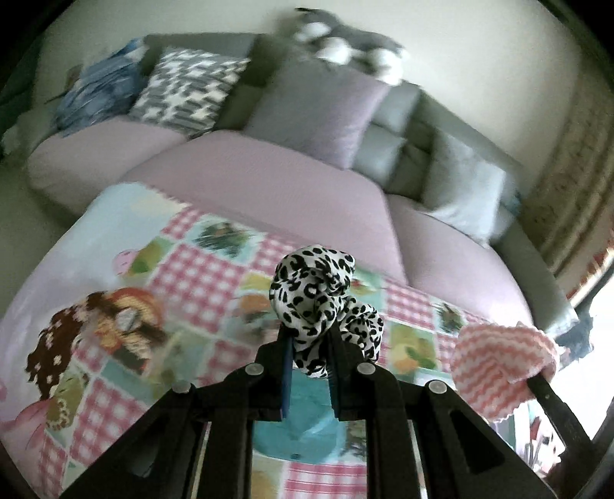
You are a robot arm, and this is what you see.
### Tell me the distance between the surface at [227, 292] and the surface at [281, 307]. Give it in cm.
23.7

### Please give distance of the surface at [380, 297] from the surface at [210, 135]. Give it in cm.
75.9

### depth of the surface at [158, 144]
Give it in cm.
58.6

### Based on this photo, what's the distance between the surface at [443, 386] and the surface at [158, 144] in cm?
86.1

